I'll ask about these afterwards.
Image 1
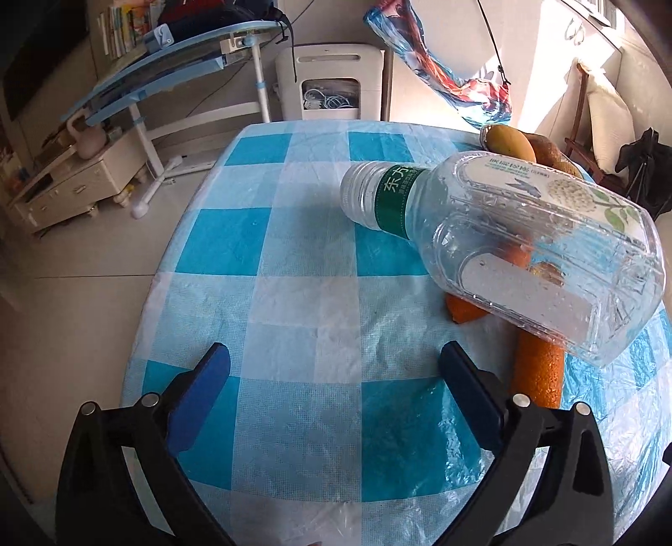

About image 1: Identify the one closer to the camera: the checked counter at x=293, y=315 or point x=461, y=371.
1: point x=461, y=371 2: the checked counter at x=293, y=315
1
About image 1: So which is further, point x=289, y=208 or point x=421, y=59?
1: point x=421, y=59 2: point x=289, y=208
1
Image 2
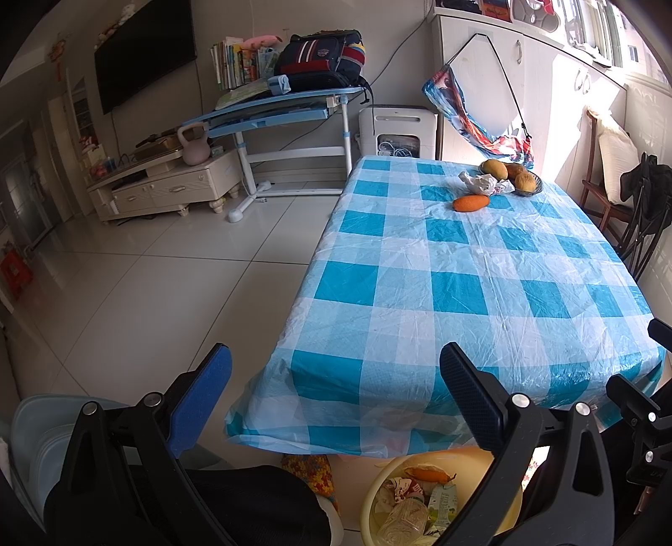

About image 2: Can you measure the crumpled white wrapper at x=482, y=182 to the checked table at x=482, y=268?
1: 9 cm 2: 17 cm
2
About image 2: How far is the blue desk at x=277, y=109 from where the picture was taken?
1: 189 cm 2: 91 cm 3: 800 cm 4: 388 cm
2
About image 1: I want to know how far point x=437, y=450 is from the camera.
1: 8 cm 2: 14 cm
1
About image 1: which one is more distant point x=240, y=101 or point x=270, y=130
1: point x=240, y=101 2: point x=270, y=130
1
